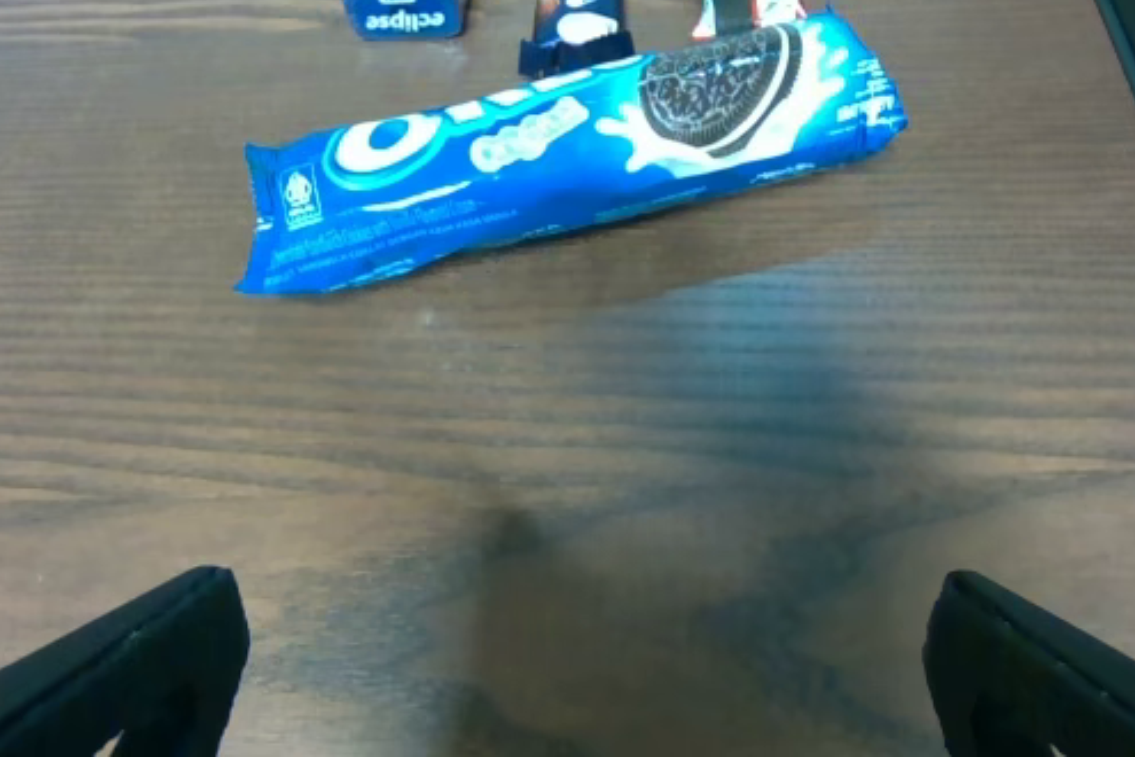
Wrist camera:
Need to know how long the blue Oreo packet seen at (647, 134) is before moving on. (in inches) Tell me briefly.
The length of the blue Oreo packet seen at (647, 134) is about 6.7 in.
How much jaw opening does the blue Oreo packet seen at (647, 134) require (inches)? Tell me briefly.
Width-wise, the blue Oreo packet seen at (647, 134) comes in at 1.6 in.
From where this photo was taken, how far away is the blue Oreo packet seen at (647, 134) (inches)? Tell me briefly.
In camera coordinates, the blue Oreo packet seen at (647, 134) has a depth of 7.6 in.
